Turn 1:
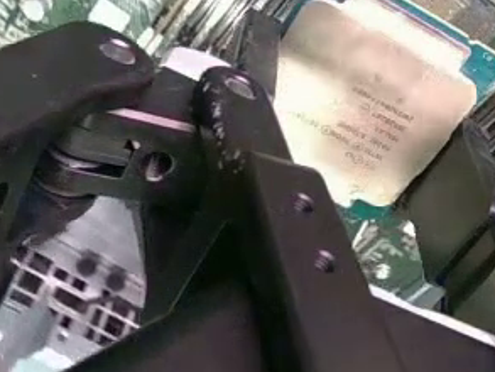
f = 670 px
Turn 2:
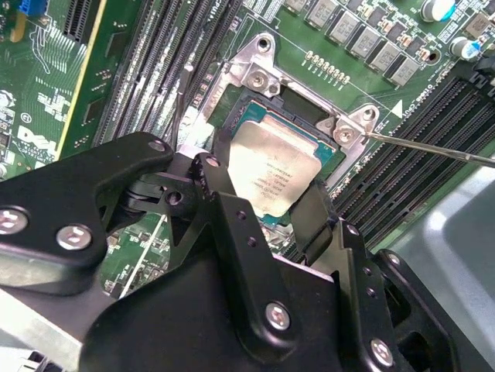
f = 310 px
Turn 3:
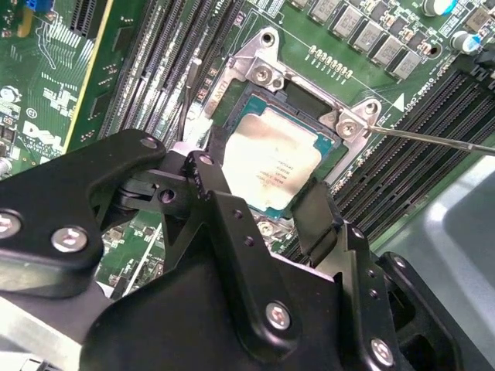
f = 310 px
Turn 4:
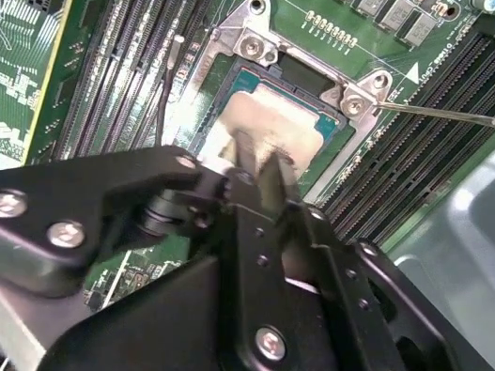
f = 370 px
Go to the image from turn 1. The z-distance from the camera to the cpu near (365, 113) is 5.6 inches.
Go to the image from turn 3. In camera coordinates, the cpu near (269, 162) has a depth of 5.9 inches.
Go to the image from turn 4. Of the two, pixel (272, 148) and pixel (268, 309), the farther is pixel (272, 148).
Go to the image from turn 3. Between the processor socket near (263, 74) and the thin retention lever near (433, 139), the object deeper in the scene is the processor socket.
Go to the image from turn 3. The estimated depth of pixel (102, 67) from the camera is 4.5 inches.
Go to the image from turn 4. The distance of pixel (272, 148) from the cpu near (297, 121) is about 0.7 inches.
